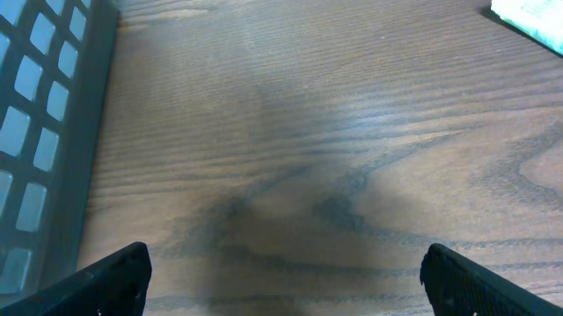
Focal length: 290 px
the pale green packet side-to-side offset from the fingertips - right by 0.193 metres
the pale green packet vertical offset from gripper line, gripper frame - up by 0.075 metres
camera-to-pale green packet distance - 0.218 metres
